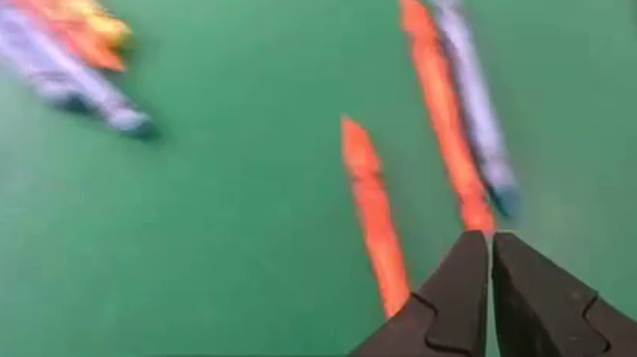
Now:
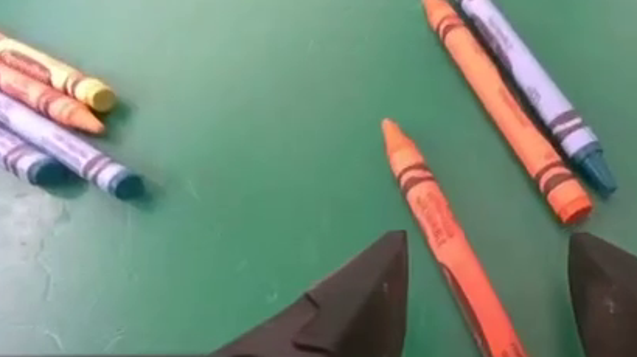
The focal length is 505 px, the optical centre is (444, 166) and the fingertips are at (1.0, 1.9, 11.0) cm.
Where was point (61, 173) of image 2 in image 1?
[82, 105]
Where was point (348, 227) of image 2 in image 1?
[307, 203]
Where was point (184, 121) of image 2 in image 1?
[188, 73]
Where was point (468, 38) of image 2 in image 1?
[434, 58]
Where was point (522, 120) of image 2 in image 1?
[460, 145]
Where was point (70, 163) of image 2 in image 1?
[92, 99]
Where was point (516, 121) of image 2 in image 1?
[454, 147]
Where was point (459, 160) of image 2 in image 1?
[404, 164]
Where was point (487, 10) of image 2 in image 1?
[457, 34]
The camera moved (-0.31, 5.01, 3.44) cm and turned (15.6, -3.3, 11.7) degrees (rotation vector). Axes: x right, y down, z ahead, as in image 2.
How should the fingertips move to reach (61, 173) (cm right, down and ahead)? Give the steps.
Same point in image 1: (82, 105)
Lens distortion: small
Corrected for the turn = (82, 105) rotated by (-15.6, 3.3, -11.7) degrees = (126, 313)
Disparity in y = 313 - 173 = 140 px
Pixels from centre = 313 - 166 = 147 px
Depth = (focal length · move down - pixels from centre · move ahead) / disparity = (505 · 5.01 - 147 · 3.44) / 140 = (2530.05 - 505.68) / 140 = 2024.37 / 140 = 14.5 cm
Right of the camera ≈ -11.2 cm
Down from the camera ≈ 0.2 cm
From the fingertips = (right, down, depth) - fingertips = (-11.2, 0.2, 14.5) - (1.0, 1.9, 11.0) = (-12.2, -1.7, 3.5) cm
Between the fingers? no
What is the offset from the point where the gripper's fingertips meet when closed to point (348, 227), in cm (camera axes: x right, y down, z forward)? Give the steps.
Same point in image 1: (307, 203)
Lens distortion: small
Corrected for the turn = (307, 203) rotated by (-15.6, 3.3, -11.7) degrees = (355, 372)
Disparity in y = 372 - 227 = 145 px
Pixels from centre = 372 - 166 = 206 px
Depth = (focal length · move down - pixels from centre · move ahead) / disparity = (505 · 5.01 - 206 · 3.44) / 145 = (2530.05 - 708.64) / 145 = 1821.41 / 145 = 12.6 cm
Right of the camera = (x - centre x) · depth / focal length = (348 - 444) · 12.6 / 505 = -2.4 cm
Down from the camera = (y - centre y) · depth / focal length = (227 - 166) · 12.6 / 505 = 1.5 cm
From the fingertips = (right, down, depth) - fingertips = (-2.4, 1.5, 12.6) - (1.0, 1.9, 11.0) = (-3.4, -0.4, 1.6) cm
Between the fingers? no
